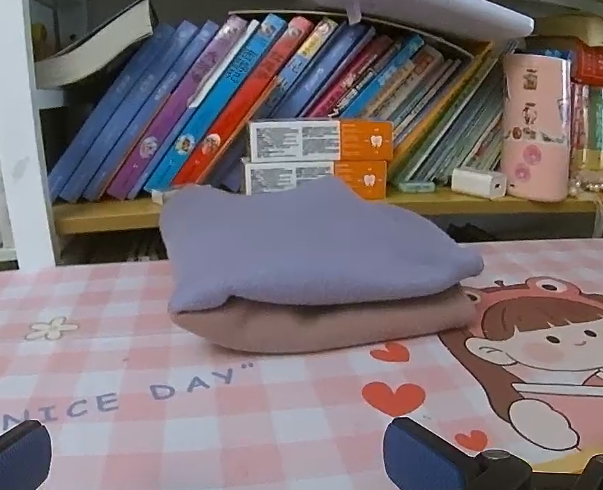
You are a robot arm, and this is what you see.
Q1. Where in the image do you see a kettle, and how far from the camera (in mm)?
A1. can't see any kettle

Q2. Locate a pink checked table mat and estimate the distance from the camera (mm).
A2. column 93, row 374, 279 mm

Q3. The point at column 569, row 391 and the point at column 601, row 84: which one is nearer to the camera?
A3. the point at column 569, row 391

